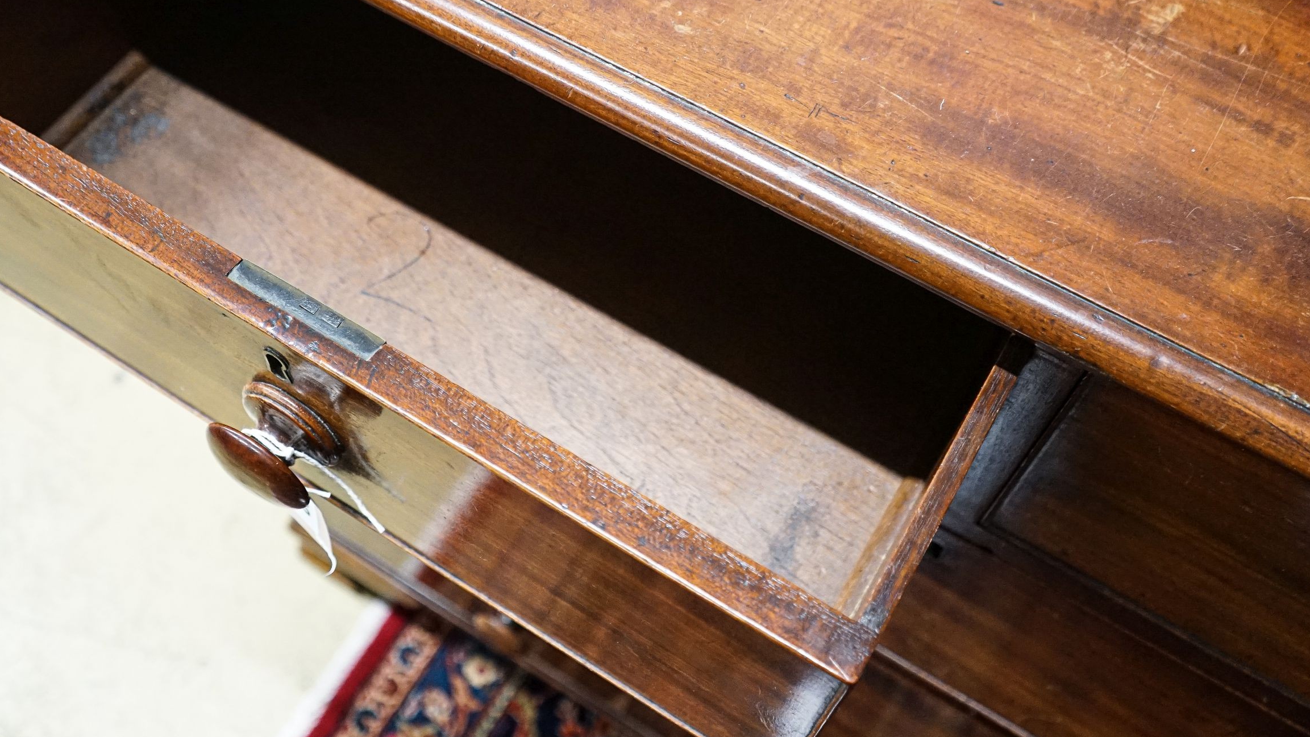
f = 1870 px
Query: How far does the spot at (906, 39) sit from the oval wooden knob at (256, 466)?
Result: Straight-line distance, the oval wooden knob at (256, 466) to the spot at (906, 39): 31.1 cm.
Query: Let me know the depth of the oval wooden knob at (256, 466).
Result: The oval wooden knob at (256, 466) has a depth from the camera of 76.8 cm.
Query: please estimate depth for the spot at (906, 39)
Result: The spot at (906, 39) is at a depth of 71.6 cm.
Query: What is the Euclidean distance between the spot at (1068, 292) and the spot at (850, 167)?
Result: The distance separating the spot at (1068, 292) and the spot at (850, 167) is roughly 8.9 cm.
Query: Please report the distance between the lens and the spot at (850, 167).
Result: The spot at (850, 167) lies at roughly 68.6 cm from the camera.
Query: the spot at (345, 662) further from lens than the spot at (1068, 292)
Result: yes
